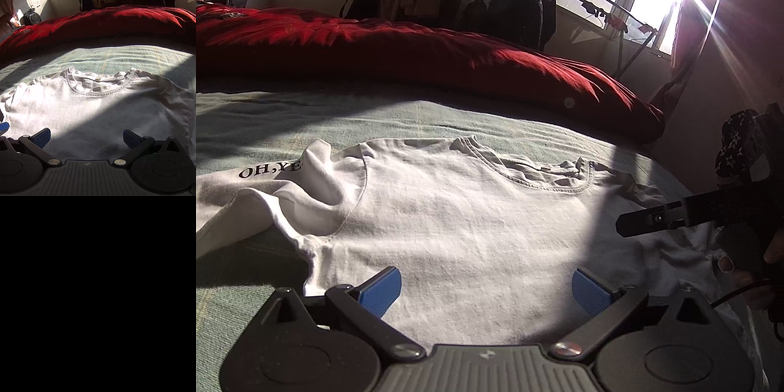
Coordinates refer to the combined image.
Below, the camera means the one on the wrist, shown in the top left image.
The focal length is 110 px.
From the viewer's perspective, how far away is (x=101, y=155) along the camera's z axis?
0.152 metres

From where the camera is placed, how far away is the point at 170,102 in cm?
18.3

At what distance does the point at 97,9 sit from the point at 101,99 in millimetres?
1568

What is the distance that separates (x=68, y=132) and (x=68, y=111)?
0.048m

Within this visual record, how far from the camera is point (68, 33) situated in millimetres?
476

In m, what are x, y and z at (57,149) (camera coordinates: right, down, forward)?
(-0.070, 0.088, 0.171)

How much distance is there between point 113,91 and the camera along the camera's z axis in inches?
9.06

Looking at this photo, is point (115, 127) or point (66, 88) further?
point (66, 88)

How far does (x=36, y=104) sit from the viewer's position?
0.843 ft

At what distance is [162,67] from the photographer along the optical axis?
0.260m

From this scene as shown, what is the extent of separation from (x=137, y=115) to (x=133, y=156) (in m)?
0.129

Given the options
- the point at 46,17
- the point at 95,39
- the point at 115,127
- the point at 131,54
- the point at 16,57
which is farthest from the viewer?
the point at 46,17

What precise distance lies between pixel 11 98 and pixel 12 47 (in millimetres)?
662

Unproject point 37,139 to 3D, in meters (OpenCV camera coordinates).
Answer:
(-0.058, 0.039, 0.091)

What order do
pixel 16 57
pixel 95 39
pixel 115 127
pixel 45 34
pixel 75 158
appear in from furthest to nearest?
pixel 16 57, pixel 45 34, pixel 95 39, pixel 115 127, pixel 75 158

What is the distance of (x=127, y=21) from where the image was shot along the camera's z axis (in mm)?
379

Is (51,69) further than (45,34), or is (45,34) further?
(45,34)

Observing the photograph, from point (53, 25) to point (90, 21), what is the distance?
14.35 inches

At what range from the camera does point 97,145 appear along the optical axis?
164 mm

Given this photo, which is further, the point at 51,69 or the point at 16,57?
the point at 16,57

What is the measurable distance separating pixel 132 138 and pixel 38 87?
301mm

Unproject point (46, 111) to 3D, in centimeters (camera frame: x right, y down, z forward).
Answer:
(-11.7, 3.1, 23.4)

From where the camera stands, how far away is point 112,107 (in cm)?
20.5
